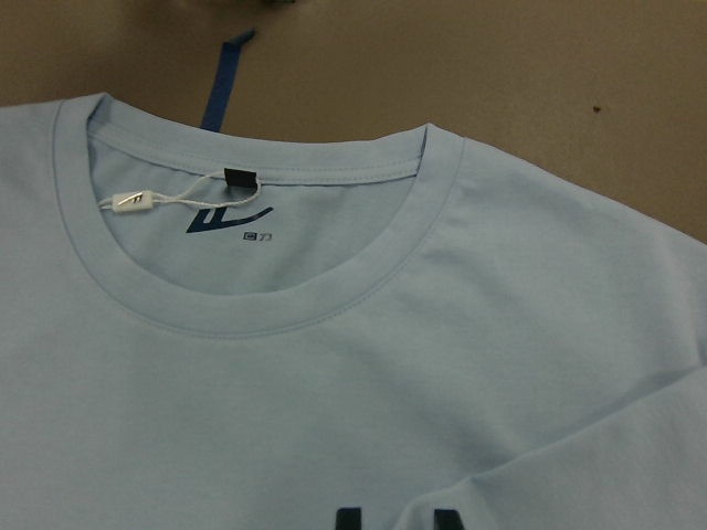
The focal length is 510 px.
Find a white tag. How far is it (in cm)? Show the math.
Location: (134, 201)
Edges: (111, 204), (152, 199)
Apparent span = sqrt((152 - 111)**2 + (204 - 199)**2) = 41 px
Real span ~ 1.8 cm
Depth = focal length * real span / apparent span = 510 * 1.8 / 41 = 22.4 cm
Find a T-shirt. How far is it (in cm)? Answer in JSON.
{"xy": [423, 334], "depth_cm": 20.7}
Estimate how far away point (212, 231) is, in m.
0.227
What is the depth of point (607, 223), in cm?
22.3
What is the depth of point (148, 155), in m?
0.241
